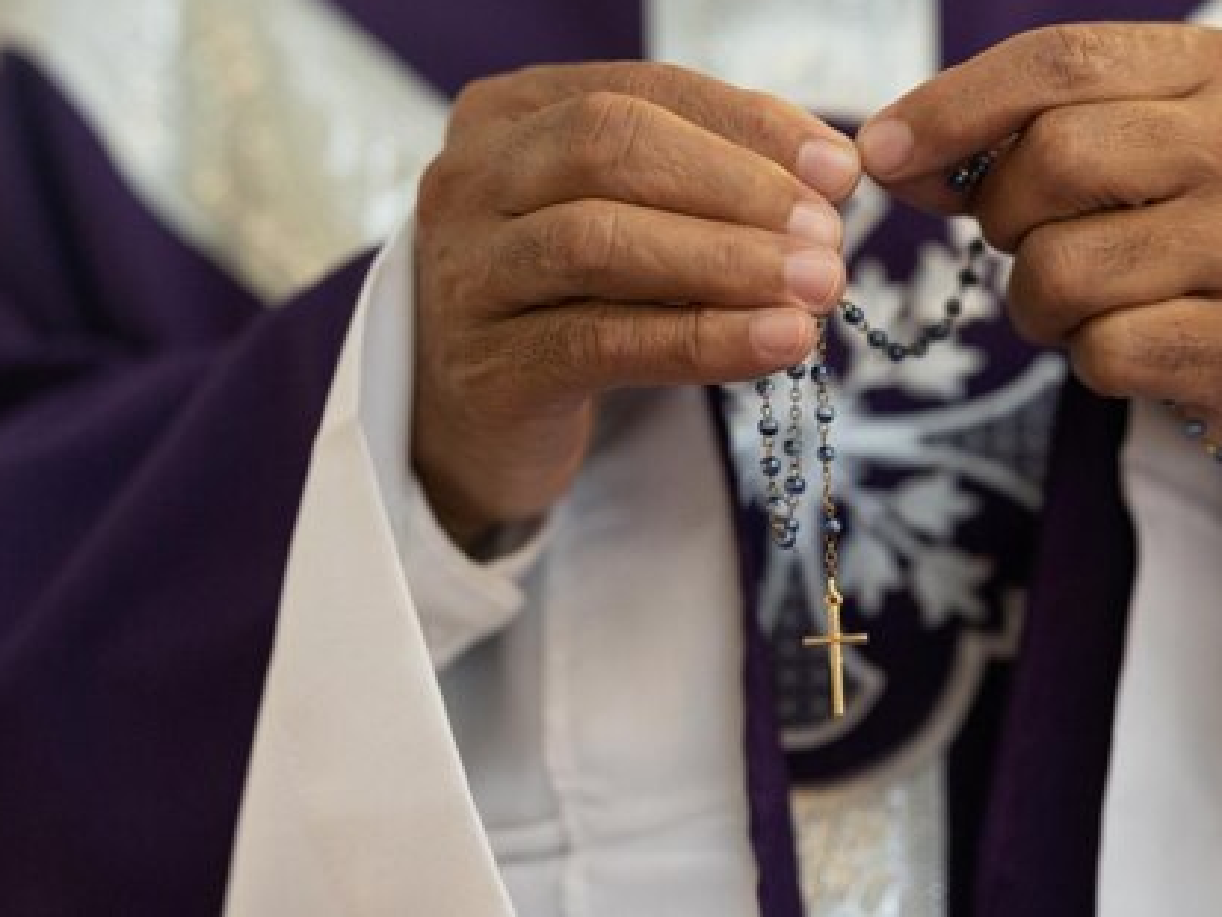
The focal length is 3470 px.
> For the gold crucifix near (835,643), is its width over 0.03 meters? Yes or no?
No.
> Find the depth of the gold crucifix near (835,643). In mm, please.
Roughly 756 millimeters.
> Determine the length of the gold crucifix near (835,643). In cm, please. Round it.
Roughly 3 centimeters.
